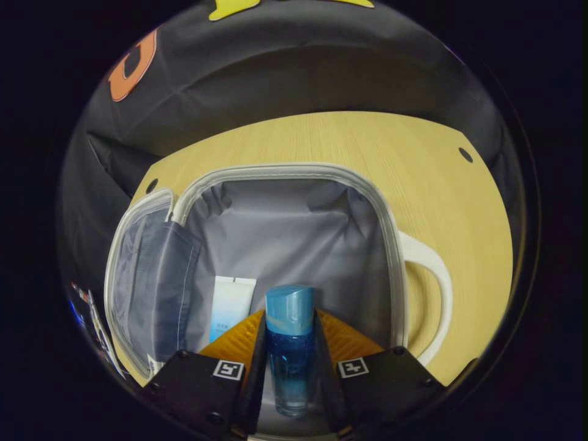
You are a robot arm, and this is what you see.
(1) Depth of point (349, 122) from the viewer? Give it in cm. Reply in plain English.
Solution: Point (349, 122) sits 37.4 centimeters from the camera.
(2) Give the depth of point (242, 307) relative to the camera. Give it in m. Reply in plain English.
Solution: Along the camera's viewing axis, point (242, 307) is 0.180 meters out.
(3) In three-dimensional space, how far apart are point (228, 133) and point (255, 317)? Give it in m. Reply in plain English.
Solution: Point (228, 133) and point (255, 317) are 0.457 meters apart.
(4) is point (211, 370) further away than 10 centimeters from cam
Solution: No
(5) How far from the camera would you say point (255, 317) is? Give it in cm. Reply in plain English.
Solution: In camera coordinates, point (255, 317) has a depth of 12.7 centimeters.
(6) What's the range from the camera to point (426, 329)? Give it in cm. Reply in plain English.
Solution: The depth of point (426, 329) is 15.9 centimeters.
